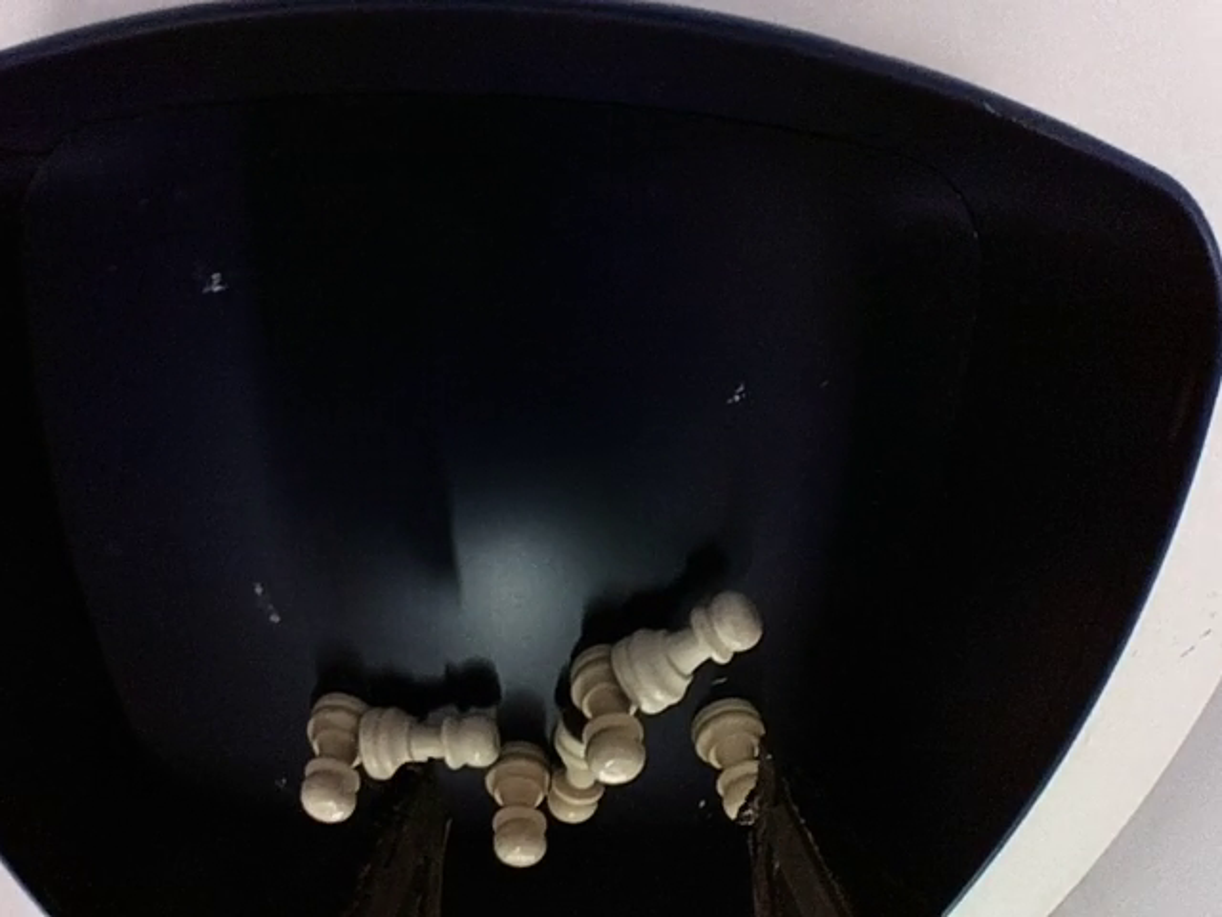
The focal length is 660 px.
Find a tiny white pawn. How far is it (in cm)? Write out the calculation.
Position in the image: (655, 663)
Endpoints: (620, 685), (759, 616)
Apparent size = sqrt((759 - 620)^2 + (685 - 616)^2) = 155 px
Physical size: about 2.8 cm
Depth = focal length * physical size / apparent size = 660 * 2.8 / 155 = 11.9 cm
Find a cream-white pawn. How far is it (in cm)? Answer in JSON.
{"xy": [333, 782], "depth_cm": 10.9}
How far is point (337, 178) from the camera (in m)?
0.091
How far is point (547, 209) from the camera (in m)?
0.097
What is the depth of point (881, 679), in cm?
12.4
